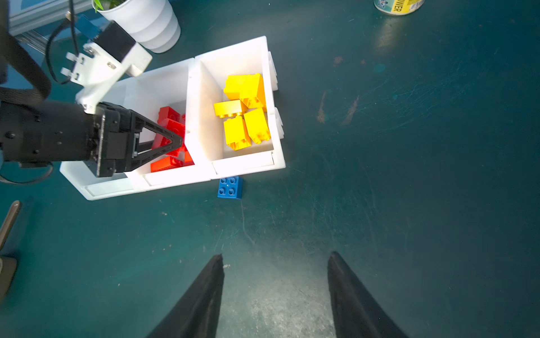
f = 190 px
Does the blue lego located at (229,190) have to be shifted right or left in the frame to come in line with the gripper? Right
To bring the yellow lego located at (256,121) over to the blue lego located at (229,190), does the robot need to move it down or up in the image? Down
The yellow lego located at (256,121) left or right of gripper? Left
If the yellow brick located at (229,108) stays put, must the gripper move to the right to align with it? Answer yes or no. No
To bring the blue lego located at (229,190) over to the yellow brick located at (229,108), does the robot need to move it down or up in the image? Up
